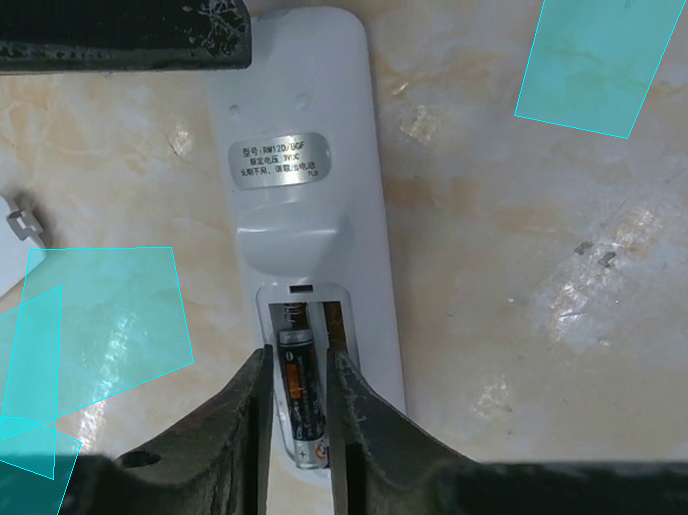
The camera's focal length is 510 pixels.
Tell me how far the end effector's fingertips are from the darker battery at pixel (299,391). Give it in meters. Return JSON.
{"result_m": 0.010}
